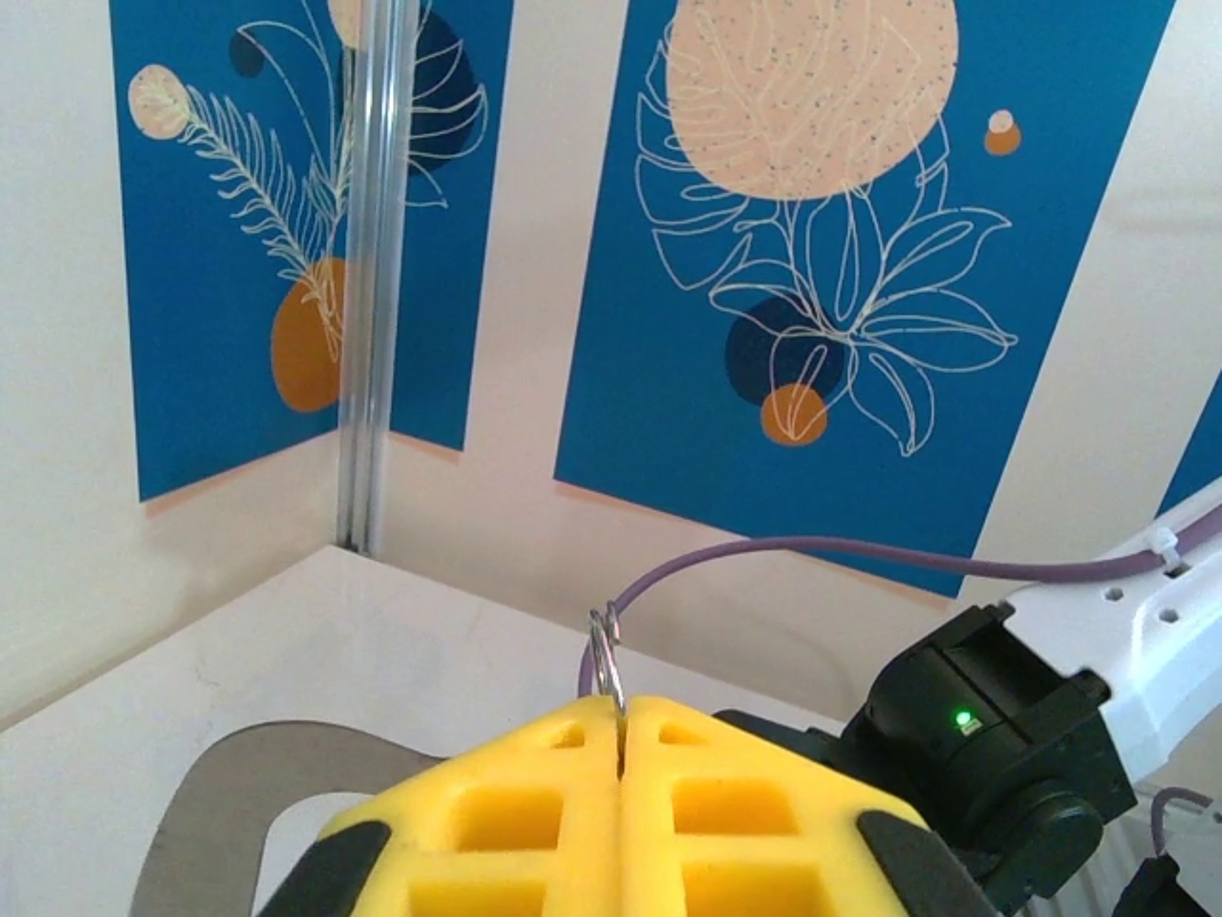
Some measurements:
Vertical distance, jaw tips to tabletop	14.6 inches
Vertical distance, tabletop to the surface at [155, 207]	14.2 inches
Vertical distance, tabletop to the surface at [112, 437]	7.5 inches
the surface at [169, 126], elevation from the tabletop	16.5 inches
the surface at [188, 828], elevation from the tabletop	0.0 inches
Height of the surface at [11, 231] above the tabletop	13.5 inches
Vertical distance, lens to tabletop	17.1 inches
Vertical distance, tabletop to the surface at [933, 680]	11.0 inches
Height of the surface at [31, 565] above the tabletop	4.3 inches
